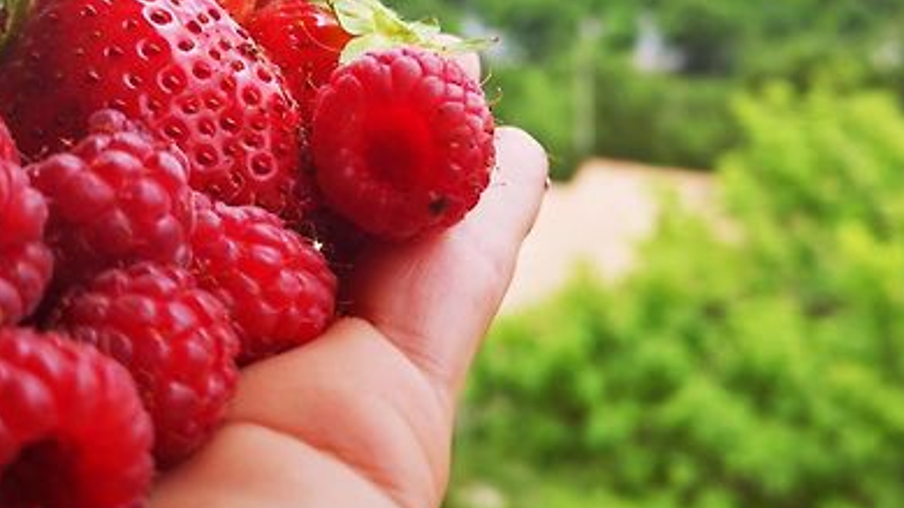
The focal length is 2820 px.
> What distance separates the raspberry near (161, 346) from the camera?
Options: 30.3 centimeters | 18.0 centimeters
30.3 centimeters
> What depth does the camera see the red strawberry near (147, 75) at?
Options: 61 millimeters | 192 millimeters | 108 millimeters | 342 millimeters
342 millimeters
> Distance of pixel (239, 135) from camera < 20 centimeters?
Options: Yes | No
No
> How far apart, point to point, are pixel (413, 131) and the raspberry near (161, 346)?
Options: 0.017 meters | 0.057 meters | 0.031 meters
0.057 meters
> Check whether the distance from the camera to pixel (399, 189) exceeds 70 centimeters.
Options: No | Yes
No
